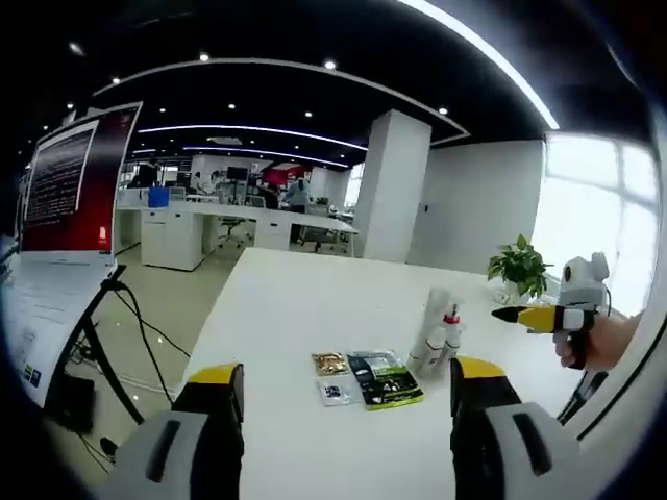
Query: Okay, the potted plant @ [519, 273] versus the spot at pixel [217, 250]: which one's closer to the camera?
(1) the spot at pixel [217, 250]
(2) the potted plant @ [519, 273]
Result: (2) the potted plant @ [519, 273]
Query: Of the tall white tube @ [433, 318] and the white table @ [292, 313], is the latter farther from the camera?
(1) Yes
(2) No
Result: (1) Yes
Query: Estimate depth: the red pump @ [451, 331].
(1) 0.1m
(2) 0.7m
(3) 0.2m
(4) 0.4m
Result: (4) 0.4m
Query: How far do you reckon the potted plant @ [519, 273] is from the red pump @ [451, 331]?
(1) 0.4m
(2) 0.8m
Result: (2) 0.8m
